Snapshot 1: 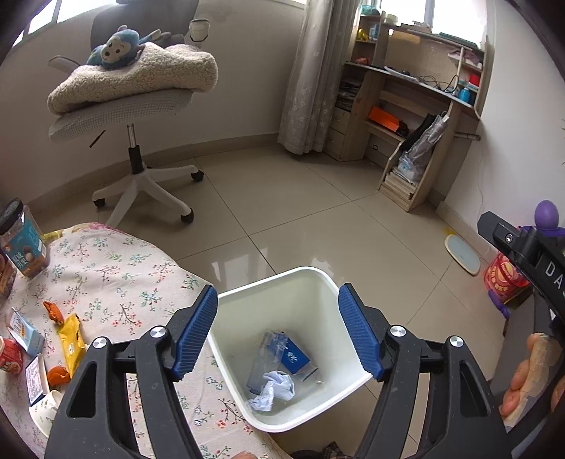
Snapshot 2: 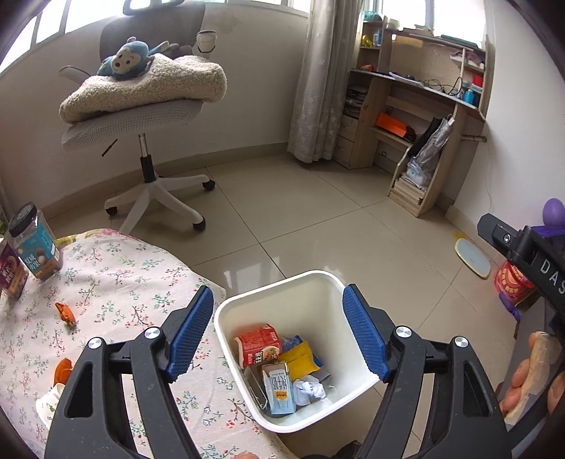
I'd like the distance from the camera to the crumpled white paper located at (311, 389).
Around 13.5 in

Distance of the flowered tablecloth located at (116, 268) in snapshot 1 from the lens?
Around 12.8 in

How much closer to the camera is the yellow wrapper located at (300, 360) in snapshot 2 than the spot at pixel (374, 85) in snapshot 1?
27.1 in

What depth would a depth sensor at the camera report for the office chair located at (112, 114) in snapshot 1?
Around 14.8 in

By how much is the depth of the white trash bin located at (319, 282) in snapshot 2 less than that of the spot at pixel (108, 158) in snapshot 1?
20.1 in

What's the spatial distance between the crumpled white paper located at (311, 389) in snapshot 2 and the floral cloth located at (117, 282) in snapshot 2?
Around 16.6 in

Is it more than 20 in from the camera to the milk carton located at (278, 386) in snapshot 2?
No

